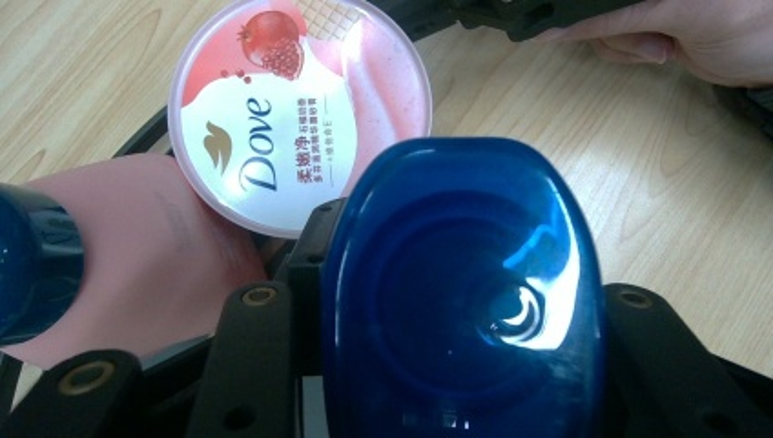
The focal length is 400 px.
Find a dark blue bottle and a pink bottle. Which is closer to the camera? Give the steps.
Dark blue bottle: at (41, 249), depth ~ 8.4 cm
Pink bottle: at (172, 258), depth ~ 11.8 cm
Comparison: 8.4 < 11.8
Closer: dark blue bottle
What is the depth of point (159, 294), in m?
0.12
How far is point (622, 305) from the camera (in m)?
0.07
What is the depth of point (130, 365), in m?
0.06
